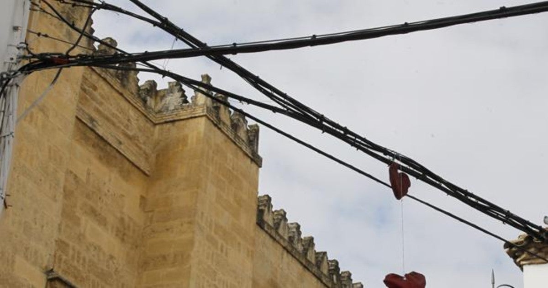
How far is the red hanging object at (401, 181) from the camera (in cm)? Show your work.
Edge pixels: (392, 162), (404, 196)
Physical size ~ 25.2 cm
Size in the image = sqrt((404 - 392)**2 + (196 - 162)**2) = 36 px
Focal length ~ 1770 px
Depth = focal length * physical size / size in the image = 1770 * 25.2 / 36 = 1239.0 cm
